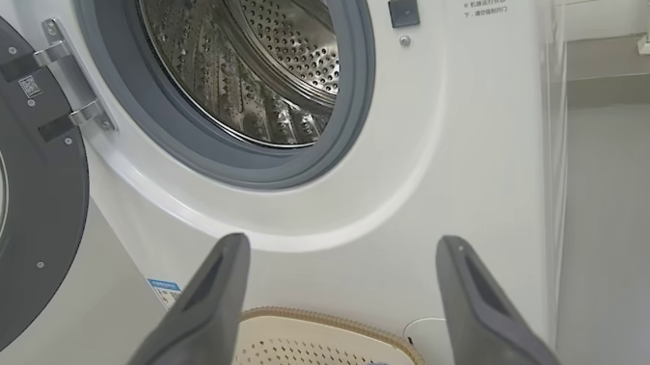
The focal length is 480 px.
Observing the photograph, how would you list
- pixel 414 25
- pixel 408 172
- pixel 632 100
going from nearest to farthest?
pixel 414 25
pixel 408 172
pixel 632 100

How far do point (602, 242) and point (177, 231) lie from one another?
1.952 feet

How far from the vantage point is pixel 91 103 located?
1.731 ft

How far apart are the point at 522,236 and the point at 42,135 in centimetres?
48.5

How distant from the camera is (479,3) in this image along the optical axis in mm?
304

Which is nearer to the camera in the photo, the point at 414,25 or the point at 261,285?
the point at 414,25

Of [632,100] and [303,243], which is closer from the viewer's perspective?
[303,243]

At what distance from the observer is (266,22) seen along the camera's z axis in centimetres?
71.0

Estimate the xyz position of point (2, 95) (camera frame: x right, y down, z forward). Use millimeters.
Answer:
(-319, -86, 460)

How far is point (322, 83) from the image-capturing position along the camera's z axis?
2.388ft

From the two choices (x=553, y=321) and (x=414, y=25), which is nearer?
(x=414, y=25)

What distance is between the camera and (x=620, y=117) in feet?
3.095

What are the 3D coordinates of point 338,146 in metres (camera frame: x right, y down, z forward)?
(0.012, -0.033, 0.445)

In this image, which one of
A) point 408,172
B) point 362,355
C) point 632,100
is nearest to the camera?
point 408,172

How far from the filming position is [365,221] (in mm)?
476

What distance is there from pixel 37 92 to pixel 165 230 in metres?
0.216

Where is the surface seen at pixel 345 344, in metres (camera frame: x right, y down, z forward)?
(0.023, 0.182, 0.536)

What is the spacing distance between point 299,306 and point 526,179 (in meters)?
0.332

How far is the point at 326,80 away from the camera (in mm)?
723

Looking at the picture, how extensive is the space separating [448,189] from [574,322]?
0.330 metres

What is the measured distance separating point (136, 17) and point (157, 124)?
121 mm

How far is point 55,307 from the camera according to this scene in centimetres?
93.1

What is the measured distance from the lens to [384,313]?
1.754 feet
